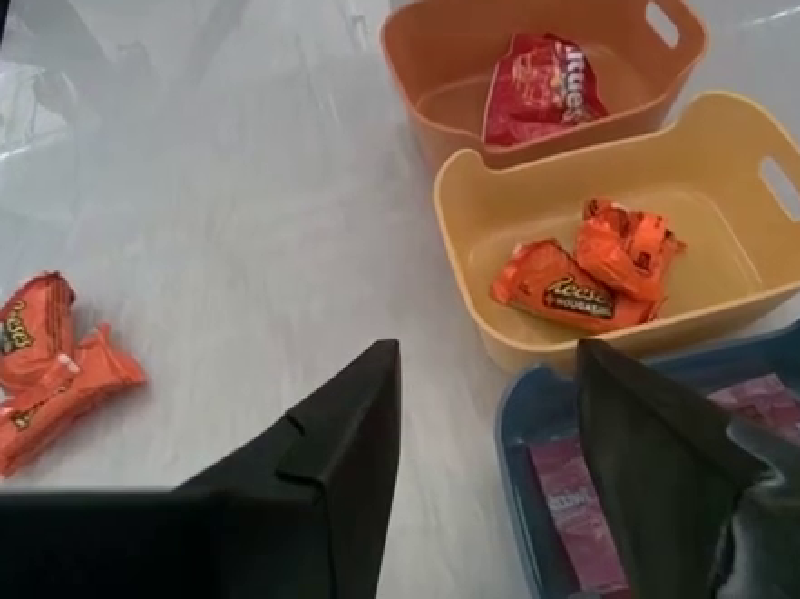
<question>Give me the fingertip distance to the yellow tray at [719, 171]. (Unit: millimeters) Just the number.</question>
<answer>229</answer>
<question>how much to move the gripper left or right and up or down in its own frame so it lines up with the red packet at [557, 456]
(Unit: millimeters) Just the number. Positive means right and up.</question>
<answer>(37, -100)</answer>
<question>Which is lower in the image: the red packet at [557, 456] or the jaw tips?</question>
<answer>the red packet at [557, 456]</answer>
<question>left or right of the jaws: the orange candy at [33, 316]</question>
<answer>left</answer>
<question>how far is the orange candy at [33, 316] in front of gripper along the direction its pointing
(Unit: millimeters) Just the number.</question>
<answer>153</answer>
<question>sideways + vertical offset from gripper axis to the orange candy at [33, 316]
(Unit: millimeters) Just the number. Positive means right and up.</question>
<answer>(-201, -60)</answer>
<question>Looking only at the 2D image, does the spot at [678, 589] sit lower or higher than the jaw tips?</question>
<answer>lower</answer>
